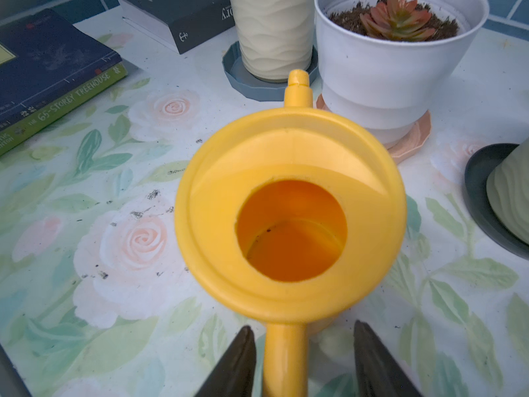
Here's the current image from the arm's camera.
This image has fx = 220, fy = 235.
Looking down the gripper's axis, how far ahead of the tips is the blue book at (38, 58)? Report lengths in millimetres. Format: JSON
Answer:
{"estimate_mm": 259}
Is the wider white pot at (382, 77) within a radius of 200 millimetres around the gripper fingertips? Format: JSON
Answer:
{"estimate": true}
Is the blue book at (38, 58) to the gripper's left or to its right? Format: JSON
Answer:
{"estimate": "left"}
